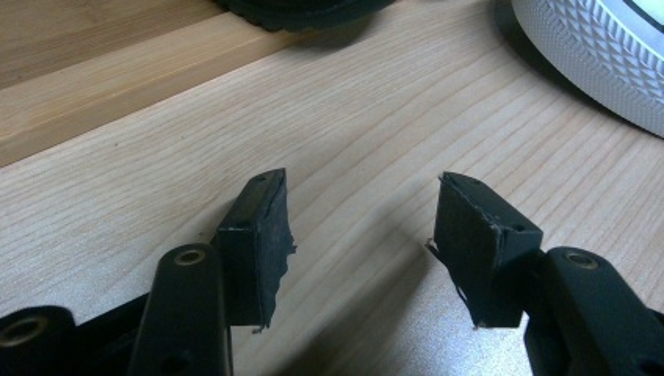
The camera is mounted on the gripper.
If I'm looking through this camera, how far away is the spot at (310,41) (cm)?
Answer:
15.3 cm.
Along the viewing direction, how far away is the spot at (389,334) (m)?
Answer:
It's 0.099 m away.
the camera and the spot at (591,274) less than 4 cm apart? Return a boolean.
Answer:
False
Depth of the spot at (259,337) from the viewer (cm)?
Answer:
The spot at (259,337) sits about 9.5 cm away.
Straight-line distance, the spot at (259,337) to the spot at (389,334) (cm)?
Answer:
That's roughly 3.7 cm.
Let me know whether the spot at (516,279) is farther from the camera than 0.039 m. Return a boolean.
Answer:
True
